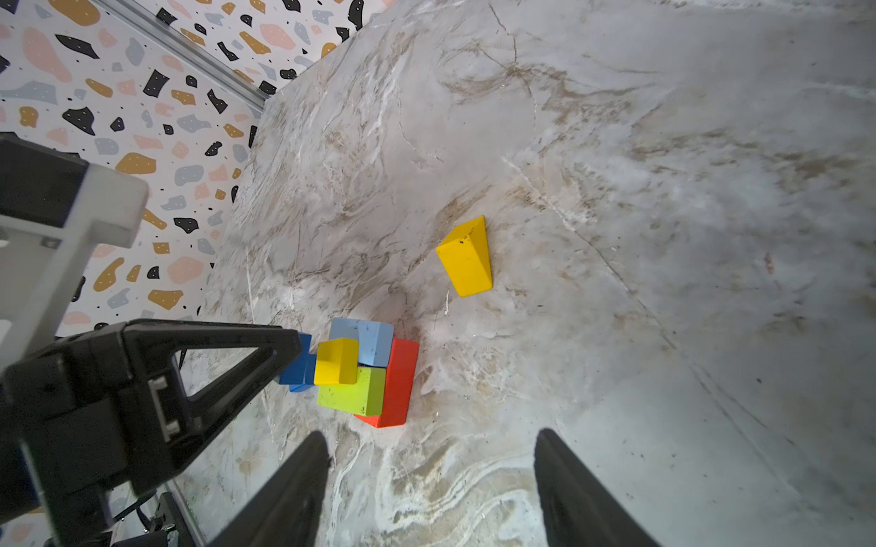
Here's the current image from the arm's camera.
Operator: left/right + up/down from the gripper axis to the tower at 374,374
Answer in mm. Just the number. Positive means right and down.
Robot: [-38, 70]
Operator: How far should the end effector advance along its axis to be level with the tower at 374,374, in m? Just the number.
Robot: 0.101
